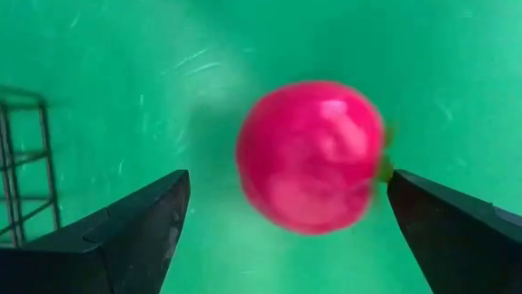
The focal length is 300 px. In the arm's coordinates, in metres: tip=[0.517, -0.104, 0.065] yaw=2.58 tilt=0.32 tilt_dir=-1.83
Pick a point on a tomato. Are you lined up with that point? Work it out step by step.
Tomato: at (311, 156)
Going straight down, the gripper lands at: (298, 183)
Gap right in the picture ≈ 0.005 m
Gap up in the picture ≈ 0.011 m
Picture right, in the arm's axes = (cos(yaw), sin(yaw)) = (cos(2.58), sin(2.58)) = (-0.846, 0.533)
Picture up, in the arm's axes = (-sin(yaw), cos(yaw)) = (-0.533, -0.846)
Move = gap right × picture right + gap up × picture up = 0.005 × (-0.846, 0.533) + 0.011 × (-0.533, -0.846) = (-0.010, -0.007) m
Goal = tip + move = (0.517, -0.104) + (-0.010, -0.007) = (0.507, -0.111) m
Distance to move = √((-0.010)² + (-0.007)²) = 0.012 m
Lined up (within 0.02 m)? 0.012 < 0.02, so yes
